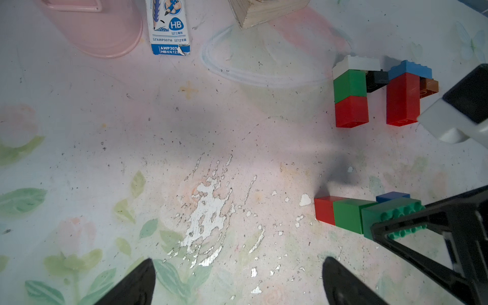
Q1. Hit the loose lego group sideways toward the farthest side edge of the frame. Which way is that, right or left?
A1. Left.

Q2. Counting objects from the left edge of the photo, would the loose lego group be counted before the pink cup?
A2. No.

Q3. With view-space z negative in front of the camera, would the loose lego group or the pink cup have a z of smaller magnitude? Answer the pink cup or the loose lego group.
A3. The pink cup.

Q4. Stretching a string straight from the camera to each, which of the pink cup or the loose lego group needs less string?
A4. The pink cup.

